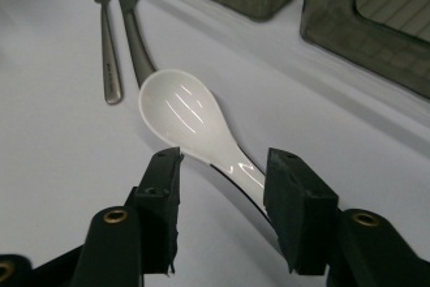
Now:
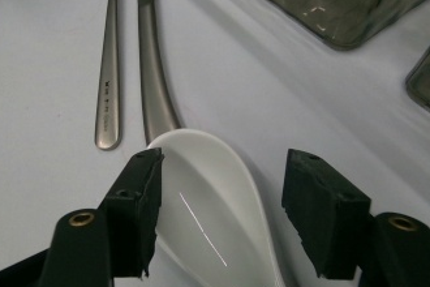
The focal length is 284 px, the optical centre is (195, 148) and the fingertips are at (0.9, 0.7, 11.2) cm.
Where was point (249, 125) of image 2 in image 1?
[208, 73]
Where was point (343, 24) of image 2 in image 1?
[259, 5]
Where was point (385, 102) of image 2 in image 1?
[290, 46]
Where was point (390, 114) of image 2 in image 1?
[293, 52]
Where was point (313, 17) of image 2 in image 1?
[241, 5]
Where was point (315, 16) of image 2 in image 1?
[242, 4]
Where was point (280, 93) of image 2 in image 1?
[225, 52]
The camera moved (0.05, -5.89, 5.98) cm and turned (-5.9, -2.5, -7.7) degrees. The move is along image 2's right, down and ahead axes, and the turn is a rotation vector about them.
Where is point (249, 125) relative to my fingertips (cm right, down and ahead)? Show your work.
In image 1: (208, 73)
Lens distortion: small
Corrected for the turn = (208, 73) rotated by (5.9, 2.5, 7.7) degrees = (233, 44)
Parallax in y = 44 − 125 = -81 px
Pixels from centre = 44 − 148 = -104 px
Depth = (focal length × move down − pixels from centre × move ahead) / parallax = (284 × (-5.89) − (-104) × 5.98) / (-81) = (-1672.76 − (-621.92)) / (-81) = -1050.84 / (-81) = 13.0 cm
Right of the camera = (x − centre x) × depth / focal length = (249 − 195) × 13.0 / 284 = 2.5 cm
Down from the camera = (y − centre y) × depth / focal length = (125 − 148) × 13.0 / 284 = -1.1 cm
From the fingertips = (right, down, depth) − fingertips = (2.5, -1.1, 13.0) − (0.9, 0.7, 11.2) = (1.6, -1.8, 1.8) cm
Would the fingertips close on that exact spot? no
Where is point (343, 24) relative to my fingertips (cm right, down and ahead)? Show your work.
In image 1: (259, 5)
Lens distortion: small
Corrected for the turn = (259, 5) rotated by (5.9, 2.5, 7.7) degrees = (298, -24)
Parallax in y = -24 − 24 = -48 px
Pixels from centre = -24 − 148 = -172 px
Depth = (focal length × move down − pixels from centre × move ahead) / parallax = (284 × (-5.89) − (-172) × 5.98) / (-48) = (-1672.76 − (-1028.56)) / (-48) = -644.2 / (-48) = 13.4 cm
Right of the camera = (x − centre x) × depth / focal length = (343 − 195) × 13.4 / 284 = 7.0 cm
Down from the camera = (y − centre y) × depth / focal length = (24 − 148) × 13.4 / 284 = -5.9 cm
From the fingertips = (right, down, depth) − fingertips = (7.0, -5.9, 13.4) − (0.9, 0.7, 11.2) = (6.1, -6.6, 2.2) cm
Would the fingertips close on that exact spot? no
